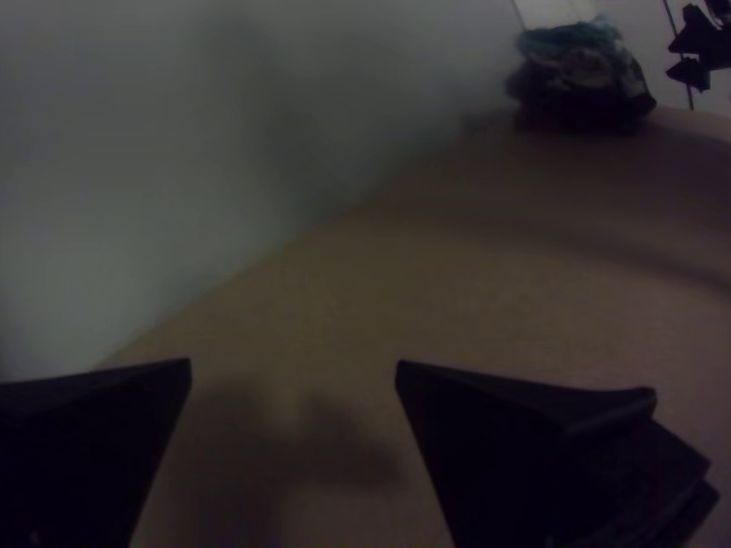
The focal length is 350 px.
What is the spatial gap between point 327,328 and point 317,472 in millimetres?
133

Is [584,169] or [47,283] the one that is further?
[47,283]

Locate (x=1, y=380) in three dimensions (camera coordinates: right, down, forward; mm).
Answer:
(-792, 244, 430)

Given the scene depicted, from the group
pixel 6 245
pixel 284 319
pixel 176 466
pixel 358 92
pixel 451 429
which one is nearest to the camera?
pixel 451 429

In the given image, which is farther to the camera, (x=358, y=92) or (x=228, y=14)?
(x=358, y=92)

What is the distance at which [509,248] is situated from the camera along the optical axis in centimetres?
29.9

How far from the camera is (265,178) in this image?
64.5cm

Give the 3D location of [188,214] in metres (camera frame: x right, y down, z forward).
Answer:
(-0.326, -0.114, 0.588)

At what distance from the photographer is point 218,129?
0.569 m

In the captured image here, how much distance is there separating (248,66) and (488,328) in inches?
24.35

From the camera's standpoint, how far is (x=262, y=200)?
25.84 inches

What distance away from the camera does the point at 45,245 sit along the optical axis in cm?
44.6

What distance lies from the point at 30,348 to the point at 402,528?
0.783 m

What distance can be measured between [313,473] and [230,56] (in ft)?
2.211

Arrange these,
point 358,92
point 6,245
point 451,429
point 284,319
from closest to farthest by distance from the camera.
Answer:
point 451,429, point 284,319, point 6,245, point 358,92

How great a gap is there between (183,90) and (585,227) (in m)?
0.645

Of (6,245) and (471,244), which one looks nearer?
(471,244)

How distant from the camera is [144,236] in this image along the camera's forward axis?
0.554 metres

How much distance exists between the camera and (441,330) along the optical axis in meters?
0.247

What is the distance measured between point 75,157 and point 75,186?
54 millimetres

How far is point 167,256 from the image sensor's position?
58.7 centimetres

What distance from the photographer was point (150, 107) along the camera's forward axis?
49.0 centimetres

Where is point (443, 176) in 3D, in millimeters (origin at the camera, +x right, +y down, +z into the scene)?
(119, -143, 498)
